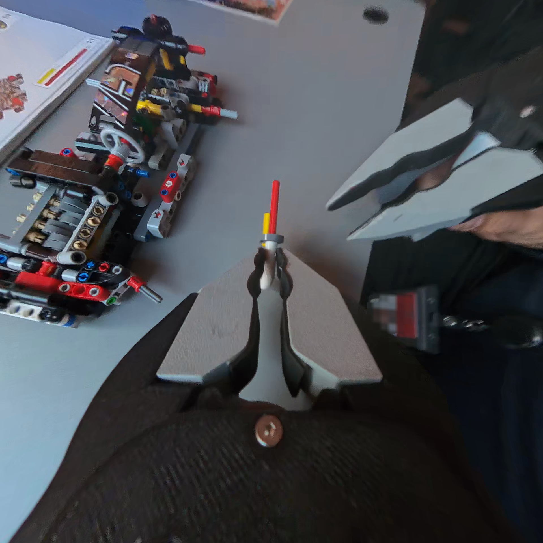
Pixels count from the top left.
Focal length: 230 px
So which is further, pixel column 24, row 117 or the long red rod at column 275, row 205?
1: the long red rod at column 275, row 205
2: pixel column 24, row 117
2

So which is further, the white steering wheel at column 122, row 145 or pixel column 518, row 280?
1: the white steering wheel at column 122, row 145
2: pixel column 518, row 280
2

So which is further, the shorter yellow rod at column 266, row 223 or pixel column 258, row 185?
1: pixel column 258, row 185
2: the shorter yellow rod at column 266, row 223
1

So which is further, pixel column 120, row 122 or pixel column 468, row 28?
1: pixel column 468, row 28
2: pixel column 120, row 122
1

